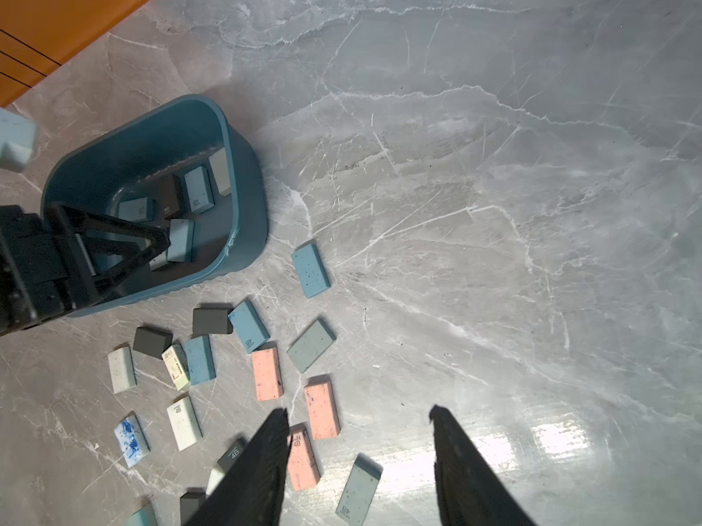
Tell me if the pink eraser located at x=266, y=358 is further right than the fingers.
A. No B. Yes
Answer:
A.
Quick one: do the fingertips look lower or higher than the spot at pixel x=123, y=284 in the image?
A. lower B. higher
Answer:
A.
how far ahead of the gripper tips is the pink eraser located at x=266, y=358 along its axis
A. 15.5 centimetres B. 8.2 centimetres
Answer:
A.
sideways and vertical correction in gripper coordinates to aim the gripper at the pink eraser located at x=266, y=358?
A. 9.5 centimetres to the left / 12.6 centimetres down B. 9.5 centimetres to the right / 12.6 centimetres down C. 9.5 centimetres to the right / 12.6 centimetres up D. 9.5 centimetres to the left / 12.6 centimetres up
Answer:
A.
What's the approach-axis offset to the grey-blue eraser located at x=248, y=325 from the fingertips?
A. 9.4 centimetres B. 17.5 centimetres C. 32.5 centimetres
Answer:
B.
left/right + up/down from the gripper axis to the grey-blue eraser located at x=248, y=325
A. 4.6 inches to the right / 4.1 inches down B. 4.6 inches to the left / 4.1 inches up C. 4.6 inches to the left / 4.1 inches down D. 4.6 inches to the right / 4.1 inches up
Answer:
C.
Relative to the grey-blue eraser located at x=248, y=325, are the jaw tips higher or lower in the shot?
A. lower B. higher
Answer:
A.
